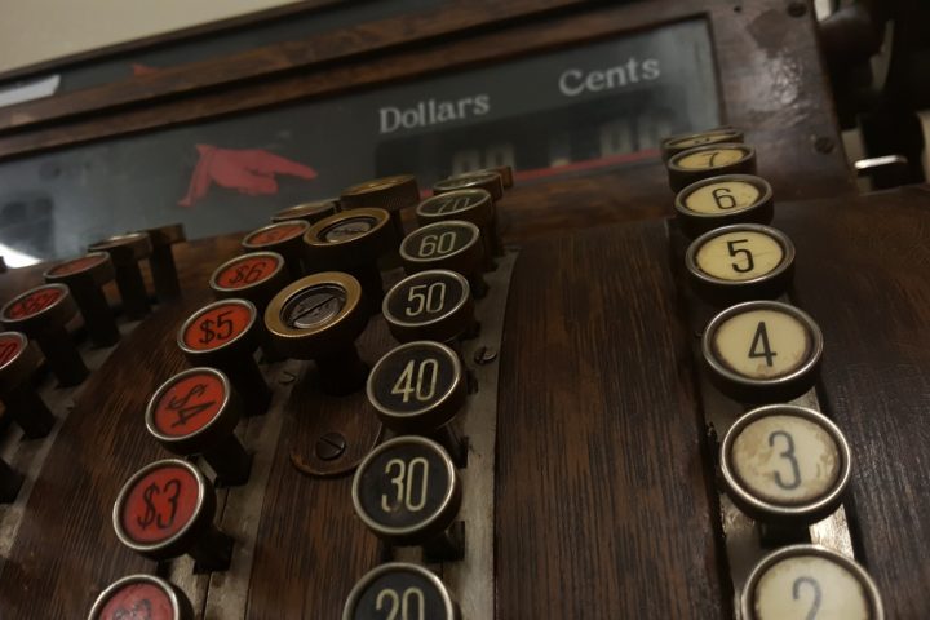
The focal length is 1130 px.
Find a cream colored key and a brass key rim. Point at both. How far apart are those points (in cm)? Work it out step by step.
Cream colored key: at (785, 464), depth ≈ 16.6 cm
Brass key rim: at (774, 506), depth ≈ 16.1 cm
Difference across the image ≈ 0.6 cm
Depth difference = 16.6 − 16.1 = 0.5 cm
Straight-line distance = √(difference across the image² + depth difference²) = √(0.6² + 0.5²) = 0.8 cm
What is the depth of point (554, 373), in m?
0.210
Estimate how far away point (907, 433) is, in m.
0.179
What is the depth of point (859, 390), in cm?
18.9
